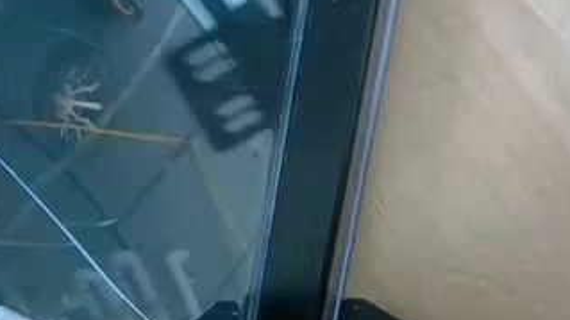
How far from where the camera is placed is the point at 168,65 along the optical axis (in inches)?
4.71

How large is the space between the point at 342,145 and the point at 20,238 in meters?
0.093

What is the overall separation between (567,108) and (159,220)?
7.7 centimetres

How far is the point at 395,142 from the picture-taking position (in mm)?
96

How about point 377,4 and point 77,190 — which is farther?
point 77,190

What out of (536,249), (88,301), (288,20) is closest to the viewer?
(536,249)

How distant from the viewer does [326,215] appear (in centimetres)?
10.0

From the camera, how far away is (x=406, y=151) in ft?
0.313

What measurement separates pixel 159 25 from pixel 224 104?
23 millimetres

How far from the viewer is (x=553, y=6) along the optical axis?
0.285ft

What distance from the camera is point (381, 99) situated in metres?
0.097

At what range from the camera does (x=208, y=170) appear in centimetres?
11.5

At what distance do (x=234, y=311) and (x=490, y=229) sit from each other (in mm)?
42

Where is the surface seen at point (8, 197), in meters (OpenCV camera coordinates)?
(-0.073, 0.010, 0.145)

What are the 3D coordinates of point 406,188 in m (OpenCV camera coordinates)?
(0.019, 0.005, 0.095)

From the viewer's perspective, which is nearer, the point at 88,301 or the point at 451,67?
the point at 451,67

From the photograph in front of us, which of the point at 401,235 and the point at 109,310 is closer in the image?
the point at 401,235

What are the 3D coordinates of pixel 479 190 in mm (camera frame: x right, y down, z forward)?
(29, 5, 90)

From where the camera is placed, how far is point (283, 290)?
104 millimetres

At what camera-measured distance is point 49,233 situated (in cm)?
13.8

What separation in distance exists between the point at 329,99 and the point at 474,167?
0.026 m

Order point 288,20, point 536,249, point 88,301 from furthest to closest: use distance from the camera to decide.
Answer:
point 88,301 → point 288,20 → point 536,249

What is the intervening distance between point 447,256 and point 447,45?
0.106ft
